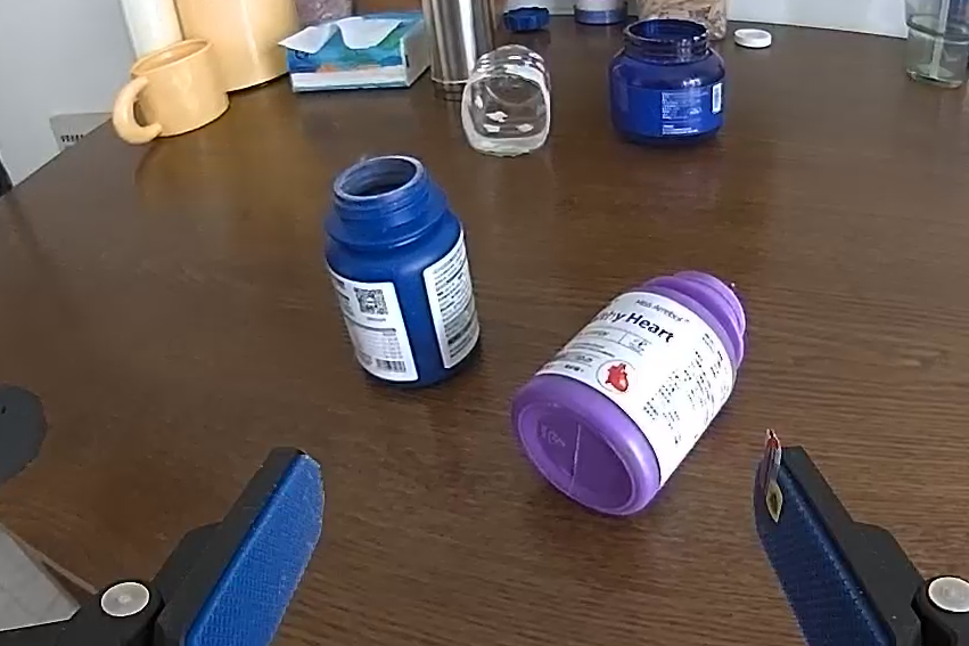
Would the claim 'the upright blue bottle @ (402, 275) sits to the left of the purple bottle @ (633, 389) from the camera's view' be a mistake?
No.
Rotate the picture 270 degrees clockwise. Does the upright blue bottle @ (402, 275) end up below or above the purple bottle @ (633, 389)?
Below.
